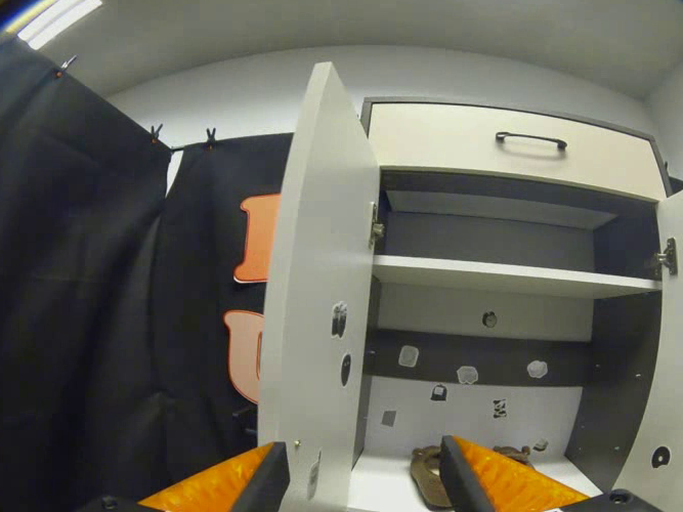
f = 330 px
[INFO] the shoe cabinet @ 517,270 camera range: 43.6 centimetres.
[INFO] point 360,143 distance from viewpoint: 35.9 centimetres.
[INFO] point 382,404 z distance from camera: 68.5 centimetres.
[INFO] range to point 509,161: 43.3 centimetres.
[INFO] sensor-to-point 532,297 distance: 65.8 centimetres.
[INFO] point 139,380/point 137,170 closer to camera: Point 139,380.
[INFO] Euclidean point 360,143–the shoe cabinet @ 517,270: 30.2 centimetres.
